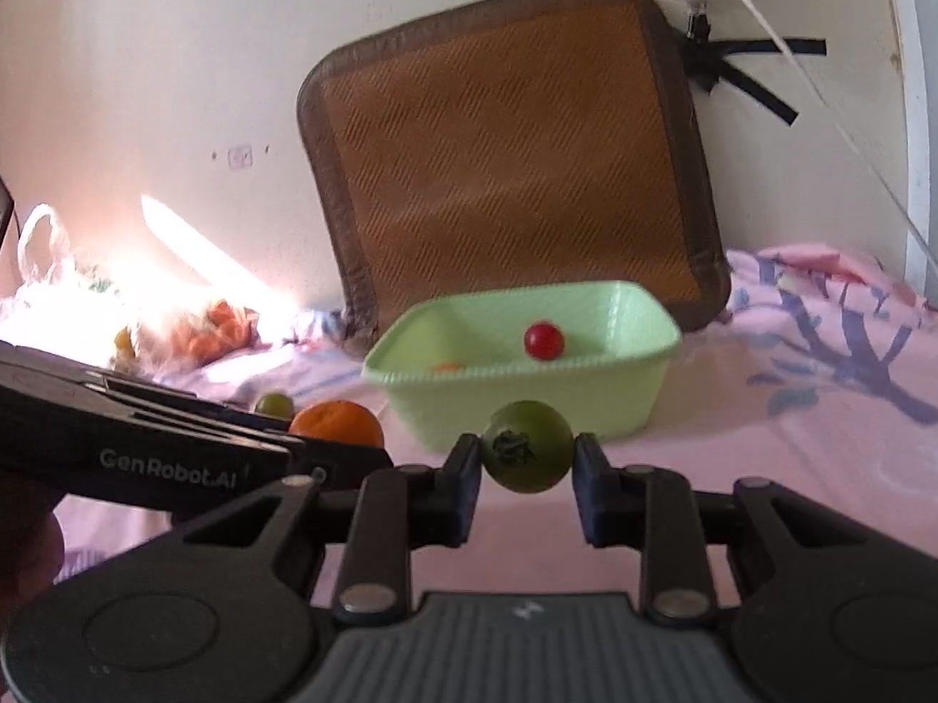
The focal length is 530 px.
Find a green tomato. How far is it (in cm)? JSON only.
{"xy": [526, 444], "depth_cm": 12.9}
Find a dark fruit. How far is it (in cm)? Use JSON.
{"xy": [542, 337], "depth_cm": 38.9}
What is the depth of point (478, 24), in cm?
45.4
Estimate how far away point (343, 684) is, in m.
0.042
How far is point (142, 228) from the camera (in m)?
0.564
